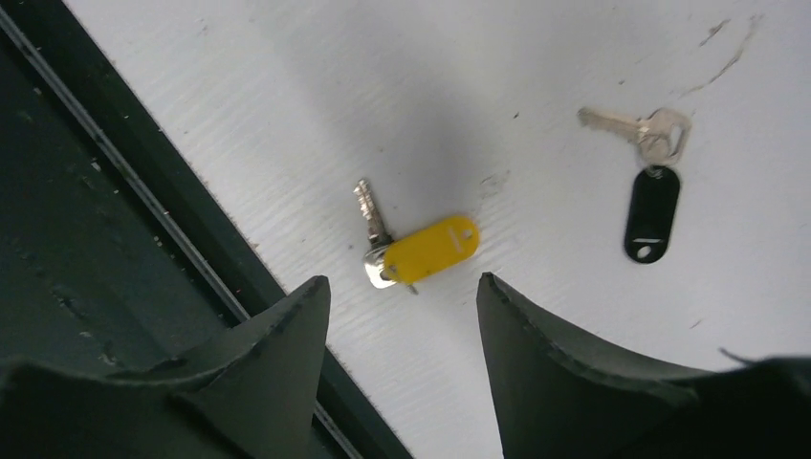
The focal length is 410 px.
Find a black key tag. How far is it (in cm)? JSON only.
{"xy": [657, 185], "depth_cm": 19.4}
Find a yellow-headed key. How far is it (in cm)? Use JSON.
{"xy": [440, 246], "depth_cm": 19.8}
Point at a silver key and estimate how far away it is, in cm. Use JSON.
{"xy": [648, 133], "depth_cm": 19.0}
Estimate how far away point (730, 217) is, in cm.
20.0
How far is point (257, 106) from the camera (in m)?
0.19
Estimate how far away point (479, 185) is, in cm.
19.6
